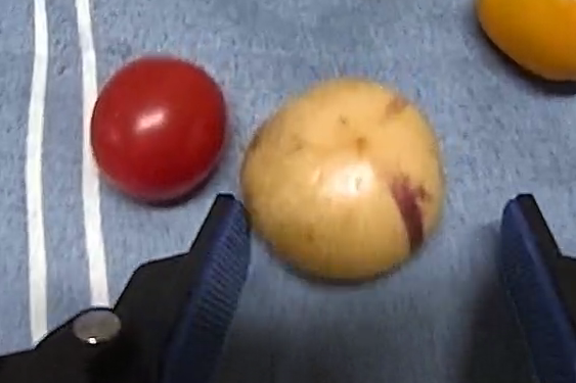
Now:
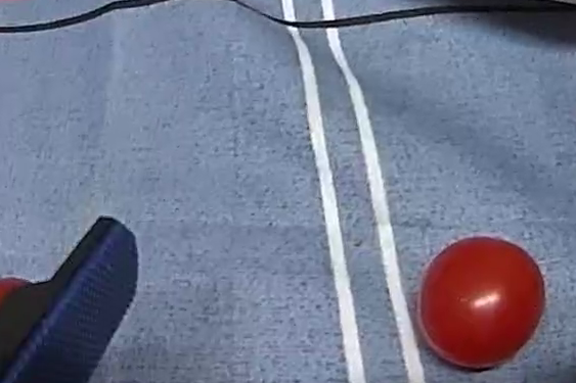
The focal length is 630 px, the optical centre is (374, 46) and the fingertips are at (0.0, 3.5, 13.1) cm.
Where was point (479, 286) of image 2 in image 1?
[147, 104]
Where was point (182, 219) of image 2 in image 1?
out of view
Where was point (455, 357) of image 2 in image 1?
[122, 184]
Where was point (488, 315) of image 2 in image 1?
[153, 135]
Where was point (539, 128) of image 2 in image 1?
out of view
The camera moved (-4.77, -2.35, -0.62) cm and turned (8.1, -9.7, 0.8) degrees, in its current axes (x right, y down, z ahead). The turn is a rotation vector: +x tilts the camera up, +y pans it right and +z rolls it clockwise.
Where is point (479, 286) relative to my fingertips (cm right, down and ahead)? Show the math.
In image 1: (147, 104)
Lens distortion: too large to triangulate
Depth by eye: about 12.5 cm
Right of the camera: about 2.2 cm
Down from the camera: about 5.1 cm
Offset = (right, down, depth) - fingertips = (2.2, 5.1, 12.5) - (0.0, 3.5, 13.1) = (2.2, 1.6, -0.6) cm
Is that point where the fingertips would close? maybe
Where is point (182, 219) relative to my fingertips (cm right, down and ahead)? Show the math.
In image 1: out of view, so can't triangulate
Depth by eye: about 15.6 cm
Right of the camera: about -5.0 cm
Down from the camera: about 4.6 cm
Offset = (right, down, depth) - fingertips = (-5.0, 4.6, 15.6) - (0.0, 3.5, 13.1) = (-5.0, 1.1, 2.5) cm
Is that point where the fingertips would close? no
